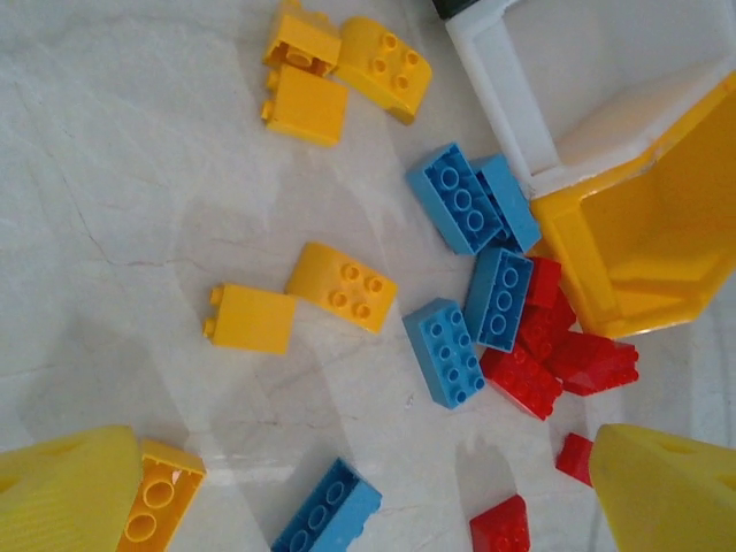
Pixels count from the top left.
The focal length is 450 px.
[request] Imagine wiping the image blank with a sideways stroke beginning at the right border. Does the yellow brick at pixel column 254, row 319 vanish ahead of the centre point?
A: no B: yes
[reply] A
[request] Sweeping the yellow lego at pixel column 328, row 278 away from the blue brick at pixel column 441, row 339 means moving it which way in the image, left or right?
A: left B: right
[reply] A
[request] If you number the objects in this photo along a horizontal line so that the yellow brick at pixel column 254, row 319 gets a smaller number than the blue brick at pixel column 441, row 339, do you start counting from the left or right?
A: left B: right
[reply] A
